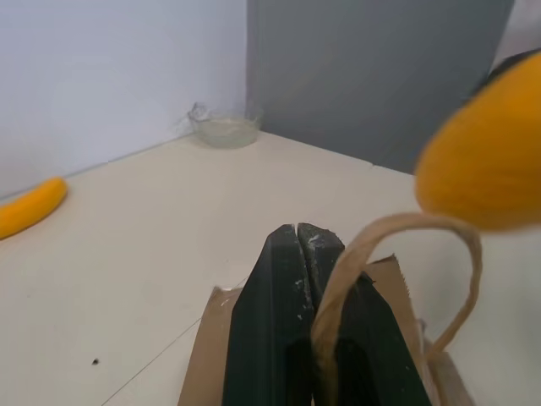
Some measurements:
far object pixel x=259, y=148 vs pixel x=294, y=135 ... Pixel x=294, y=135.
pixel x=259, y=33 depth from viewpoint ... 0.811 metres.
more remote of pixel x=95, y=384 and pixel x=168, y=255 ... Pixel x=168, y=255.
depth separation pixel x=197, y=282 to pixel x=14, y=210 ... 0.060 metres.
